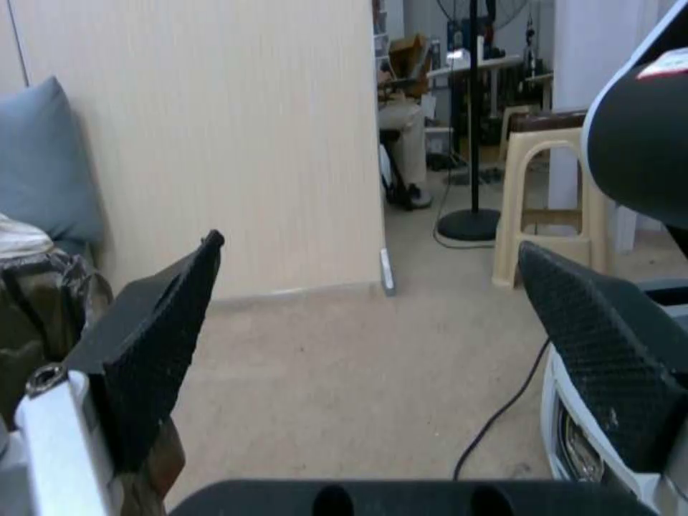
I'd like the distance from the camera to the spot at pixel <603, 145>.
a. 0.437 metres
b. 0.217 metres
a. 0.437 metres
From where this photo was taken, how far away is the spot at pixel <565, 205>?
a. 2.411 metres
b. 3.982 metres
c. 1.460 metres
c. 1.460 metres
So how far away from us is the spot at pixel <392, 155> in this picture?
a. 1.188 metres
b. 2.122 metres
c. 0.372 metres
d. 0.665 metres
b. 2.122 metres
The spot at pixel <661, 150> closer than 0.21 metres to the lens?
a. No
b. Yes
a. No
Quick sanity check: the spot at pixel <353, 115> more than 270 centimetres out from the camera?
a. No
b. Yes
a. No
